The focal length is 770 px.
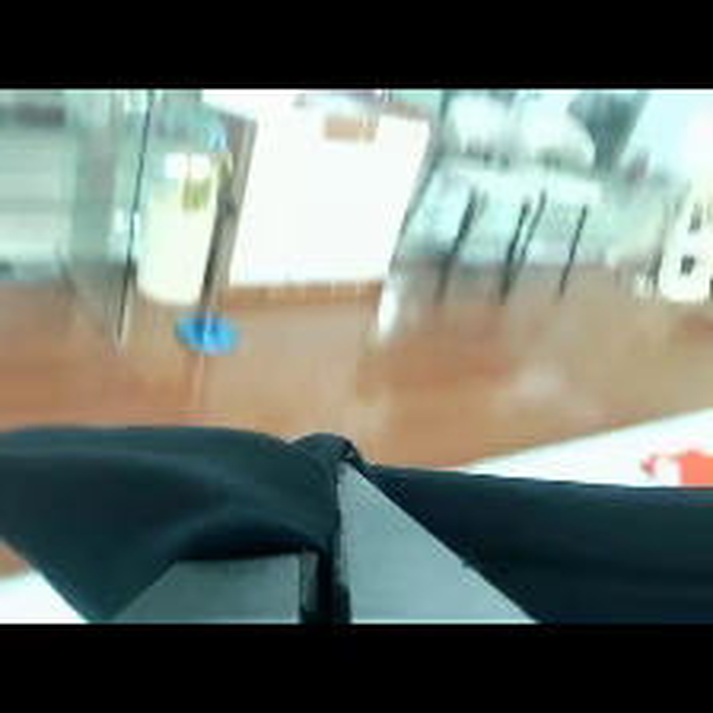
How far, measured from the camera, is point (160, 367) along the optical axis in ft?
4.13

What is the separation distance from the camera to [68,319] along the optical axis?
51.73 inches

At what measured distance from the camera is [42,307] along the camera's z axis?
1.33m

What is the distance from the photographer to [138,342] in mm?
1311

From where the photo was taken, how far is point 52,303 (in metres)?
1.35

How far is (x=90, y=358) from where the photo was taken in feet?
4.04

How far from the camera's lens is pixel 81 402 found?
1121 mm

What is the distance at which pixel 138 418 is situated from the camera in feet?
3.69

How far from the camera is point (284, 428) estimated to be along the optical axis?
1.21m
